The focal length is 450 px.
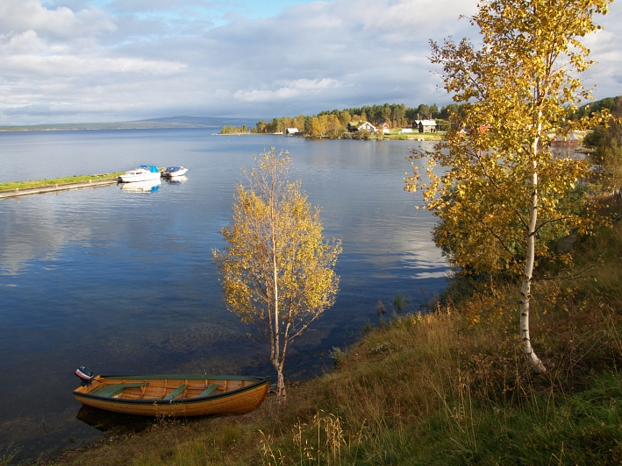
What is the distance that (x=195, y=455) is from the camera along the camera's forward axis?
10452 mm

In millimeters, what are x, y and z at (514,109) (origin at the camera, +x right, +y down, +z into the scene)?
(3112, -1883, 6898)

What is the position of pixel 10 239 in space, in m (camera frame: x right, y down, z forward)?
(-26.38, 0.59, 39.67)

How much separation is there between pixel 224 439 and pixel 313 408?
2.54 meters

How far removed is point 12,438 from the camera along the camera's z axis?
14.8 meters

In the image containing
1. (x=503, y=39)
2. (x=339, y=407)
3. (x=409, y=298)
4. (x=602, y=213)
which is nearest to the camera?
(x=503, y=39)

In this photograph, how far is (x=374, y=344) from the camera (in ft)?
59.7

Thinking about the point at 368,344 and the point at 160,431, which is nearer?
the point at 160,431

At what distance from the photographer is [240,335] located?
21.9m

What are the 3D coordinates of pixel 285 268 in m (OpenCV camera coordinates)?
(-0.87, 1.22, 15.41)

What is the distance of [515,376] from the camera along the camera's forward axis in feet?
26.1

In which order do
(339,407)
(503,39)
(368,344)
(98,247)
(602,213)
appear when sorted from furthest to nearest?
(98,247)
(602,213)
(368,344)
(339,407)
(503,39)

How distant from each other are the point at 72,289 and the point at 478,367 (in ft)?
86.8

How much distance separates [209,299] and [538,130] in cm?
2196

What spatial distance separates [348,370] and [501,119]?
1084cm

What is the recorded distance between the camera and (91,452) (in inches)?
534

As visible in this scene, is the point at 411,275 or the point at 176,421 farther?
the point at 411,275

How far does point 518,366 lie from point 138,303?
72.7 feet

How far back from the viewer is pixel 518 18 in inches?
280

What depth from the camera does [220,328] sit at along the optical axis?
2257 cm

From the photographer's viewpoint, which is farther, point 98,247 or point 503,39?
point 98,247

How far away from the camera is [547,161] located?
7.26m

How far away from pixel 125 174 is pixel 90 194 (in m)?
11.3
